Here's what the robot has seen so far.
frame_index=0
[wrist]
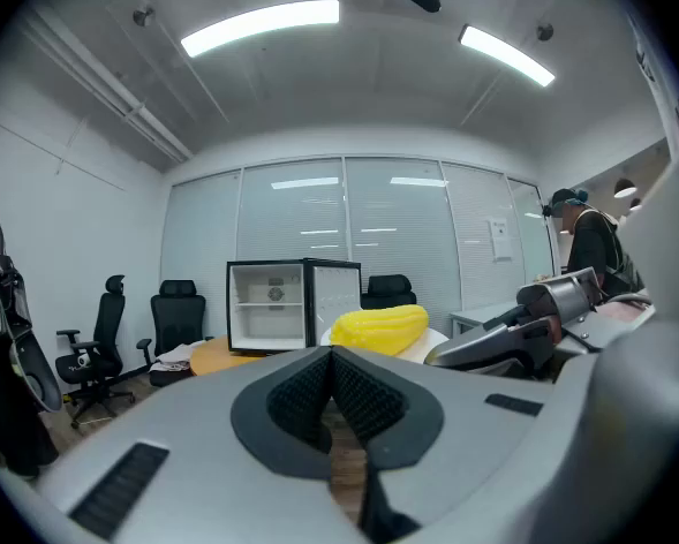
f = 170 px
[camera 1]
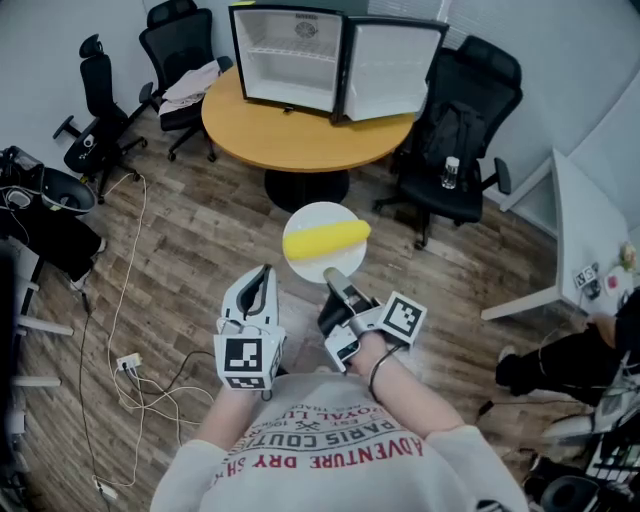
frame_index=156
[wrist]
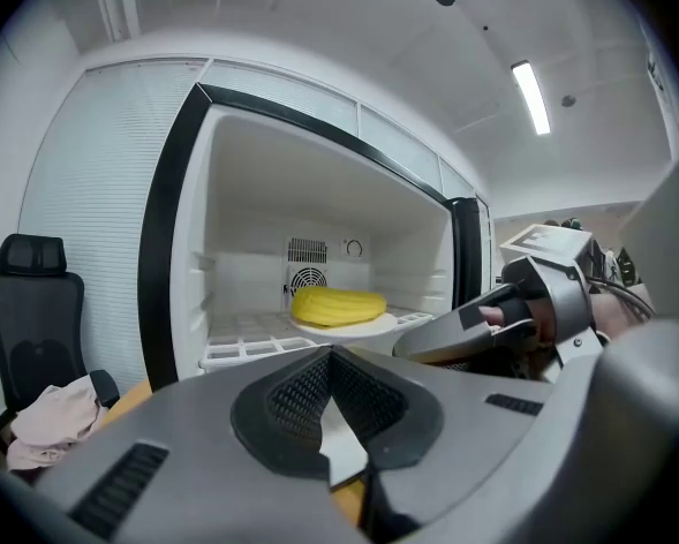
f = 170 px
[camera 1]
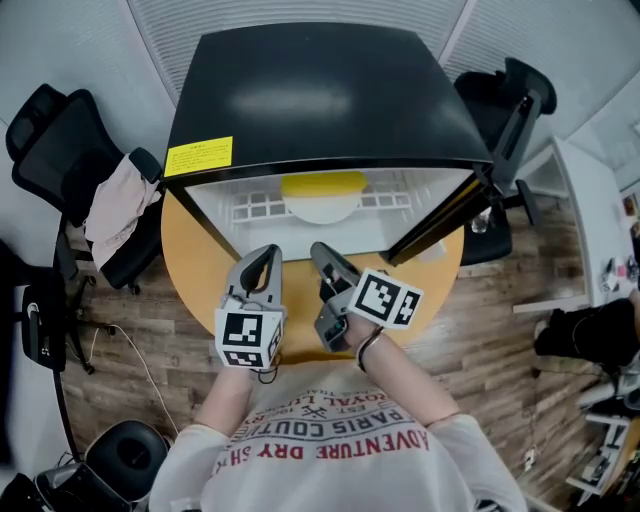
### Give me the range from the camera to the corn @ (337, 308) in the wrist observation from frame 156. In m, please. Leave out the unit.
0.21

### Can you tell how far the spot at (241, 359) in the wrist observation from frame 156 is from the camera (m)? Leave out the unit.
0.13

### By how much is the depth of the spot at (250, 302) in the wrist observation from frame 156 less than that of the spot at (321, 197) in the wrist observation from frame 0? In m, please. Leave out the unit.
1.26

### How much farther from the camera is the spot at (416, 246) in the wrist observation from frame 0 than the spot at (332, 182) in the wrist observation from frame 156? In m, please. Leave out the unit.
1.34

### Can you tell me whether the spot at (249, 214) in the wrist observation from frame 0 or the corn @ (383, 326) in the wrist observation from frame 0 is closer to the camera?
corn @ (383, 326) in the wrist observation from frame 0

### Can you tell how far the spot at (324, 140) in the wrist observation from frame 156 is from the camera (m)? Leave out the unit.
0.13

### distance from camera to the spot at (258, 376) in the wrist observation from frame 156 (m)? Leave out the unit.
0.07

